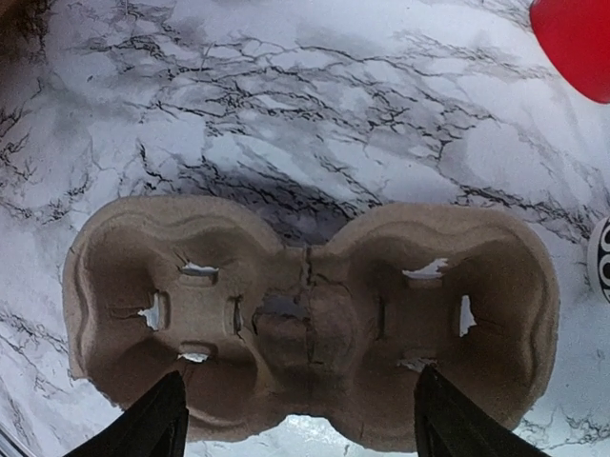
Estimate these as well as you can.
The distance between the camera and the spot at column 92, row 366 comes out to 5 in.
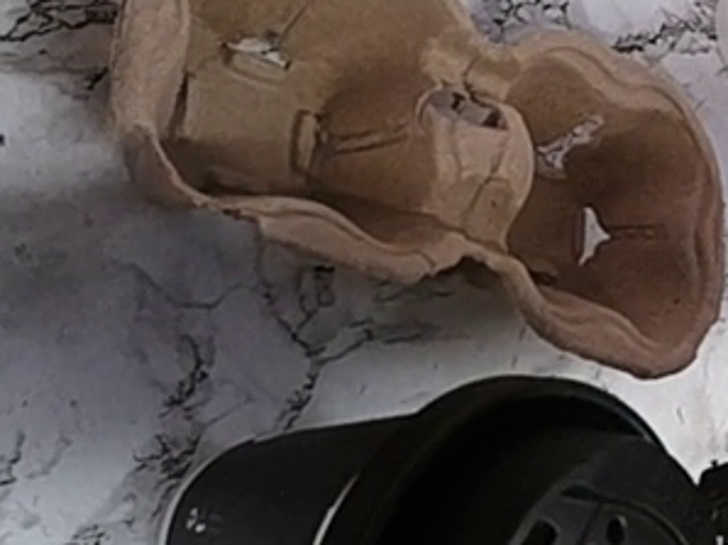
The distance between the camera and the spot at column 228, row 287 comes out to 9 in.
